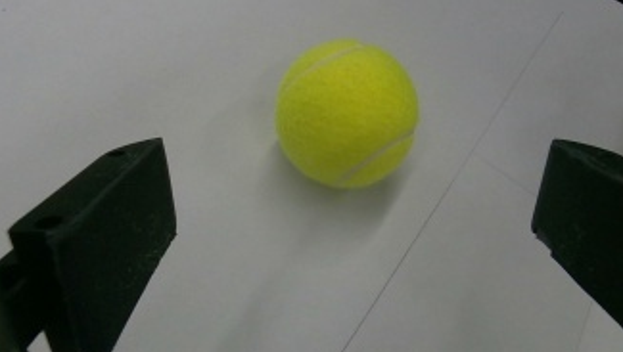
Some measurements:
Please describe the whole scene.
The camera looks at a plain whitish surface with a few thin dark lines on it. A yellow tennis ball with pale seams rests there, casting a soft shadow. Two dark gripper jaws come in from the left and right edges.
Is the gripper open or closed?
The gripper is open.
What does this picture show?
A bright yellow tennis ball sits on a pale surface between the two dark jaws of a gripper.
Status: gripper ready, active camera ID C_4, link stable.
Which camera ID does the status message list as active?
C_4
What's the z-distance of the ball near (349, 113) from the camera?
approx. 0.16 m
